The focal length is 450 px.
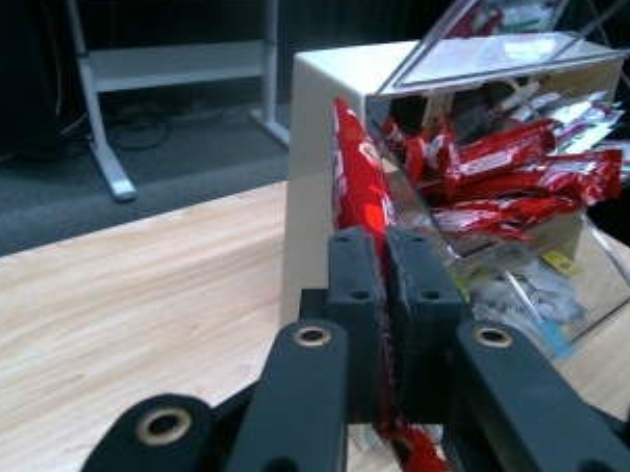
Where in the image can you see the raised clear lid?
(502, 57)

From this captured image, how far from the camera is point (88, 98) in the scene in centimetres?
168.3

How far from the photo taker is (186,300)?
436mm

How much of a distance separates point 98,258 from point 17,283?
72 mm

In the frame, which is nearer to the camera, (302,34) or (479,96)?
(479,96)

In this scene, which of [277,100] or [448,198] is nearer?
[448,198]

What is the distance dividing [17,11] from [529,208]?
1545 mm

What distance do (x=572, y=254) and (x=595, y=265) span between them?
0.023 meters

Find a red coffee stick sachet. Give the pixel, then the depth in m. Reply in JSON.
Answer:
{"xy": [358, 177], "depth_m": 0.137}

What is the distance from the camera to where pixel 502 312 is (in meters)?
0.368

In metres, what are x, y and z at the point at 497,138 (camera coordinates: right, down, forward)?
(0.111, -0.059, 0.270)

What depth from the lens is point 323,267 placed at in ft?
0.987

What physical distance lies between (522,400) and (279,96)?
2.565 m

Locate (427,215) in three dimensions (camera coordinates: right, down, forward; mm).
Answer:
(52, -10, 208)

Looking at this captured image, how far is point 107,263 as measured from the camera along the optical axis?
464 mm

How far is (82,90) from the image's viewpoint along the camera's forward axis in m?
1.840

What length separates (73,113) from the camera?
1875 mm

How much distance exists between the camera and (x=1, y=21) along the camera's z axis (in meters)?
1.305

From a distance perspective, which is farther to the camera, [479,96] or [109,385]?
[109,385]
